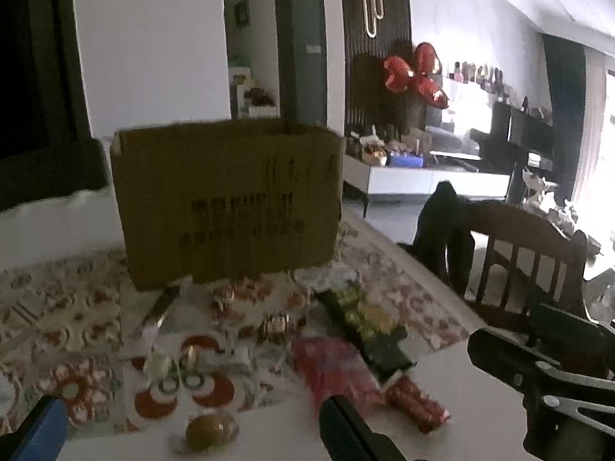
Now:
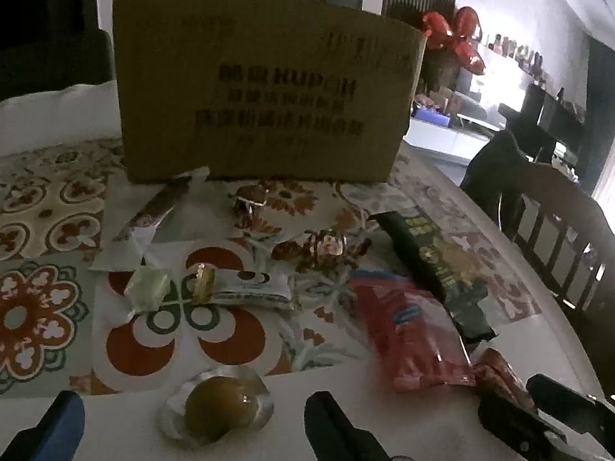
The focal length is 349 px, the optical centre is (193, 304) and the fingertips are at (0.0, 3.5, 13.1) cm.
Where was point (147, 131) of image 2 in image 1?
[146, 254]
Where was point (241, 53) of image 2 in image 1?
[205, 190]
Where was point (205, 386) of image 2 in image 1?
[196, 421]
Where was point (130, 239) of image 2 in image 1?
[142, 335]
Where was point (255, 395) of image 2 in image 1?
[228, 423]
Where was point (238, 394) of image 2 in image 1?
[217, 423]
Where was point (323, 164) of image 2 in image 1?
[278, 258]
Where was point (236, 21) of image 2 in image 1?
[198, 167]
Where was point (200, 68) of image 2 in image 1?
[177, 205]
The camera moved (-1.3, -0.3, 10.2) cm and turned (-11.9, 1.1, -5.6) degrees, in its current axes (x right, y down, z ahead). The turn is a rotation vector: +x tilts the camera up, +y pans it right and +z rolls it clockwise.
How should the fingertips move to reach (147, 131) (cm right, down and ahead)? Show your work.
In image 1: (146, 254)
Lens distortion: too large to triangulate
Depth ≈ 22.3 cm
Right of the camera ≈ -3.2 cm
Down from the camera ≈ -12.2 cm
From the fingertips = (right, down, depth) - fingertips = (-3.2, -12.2, 22.3) - (0.0, 3.5, 13.1) = (-3.2, -15.7, 9.2) cm
If I closed now, would that point be between the fingertips? no
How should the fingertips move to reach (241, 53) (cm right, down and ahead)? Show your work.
In image 1: (205, 190)
Lens distortion: too large to triangulate
Depth ≈ 18.2 cm
Right of the camera ≈ 3.1 cm
Down from the camera ≈ -16.3 cm
From the fingertips = (right, down, depth) - fingertips = (3.1, -16.3, 18.2) - (0.0, 3.5, 13.1) = (3.1, -19.8, 5.1) cm
If I closed now, would that point be between the fingertips? no
